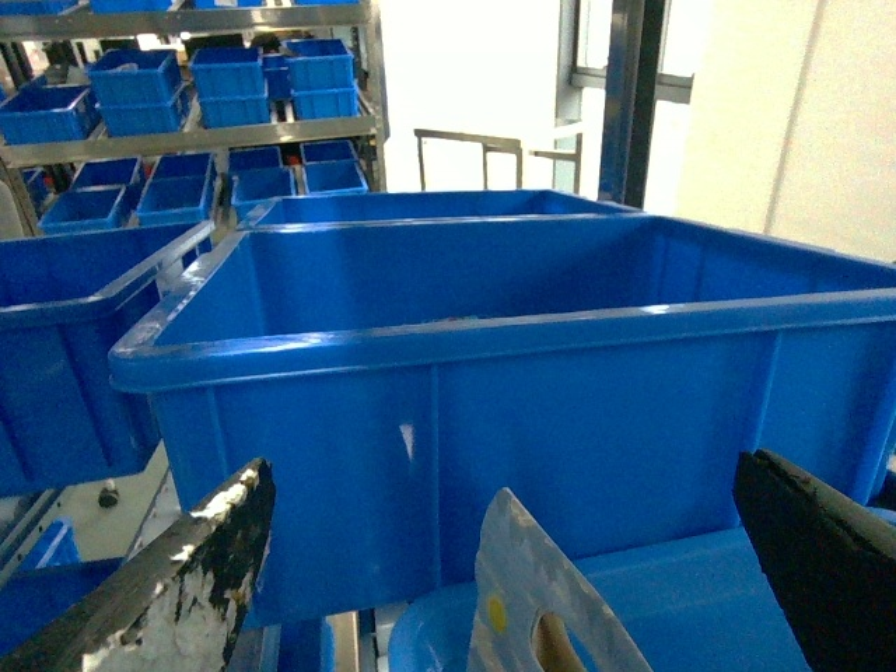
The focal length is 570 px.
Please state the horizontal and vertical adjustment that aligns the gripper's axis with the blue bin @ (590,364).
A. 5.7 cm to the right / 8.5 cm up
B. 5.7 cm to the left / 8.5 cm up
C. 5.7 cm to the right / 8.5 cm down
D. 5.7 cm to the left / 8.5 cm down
C
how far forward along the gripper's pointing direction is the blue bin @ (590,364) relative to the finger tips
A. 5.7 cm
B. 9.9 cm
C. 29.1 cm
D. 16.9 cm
D
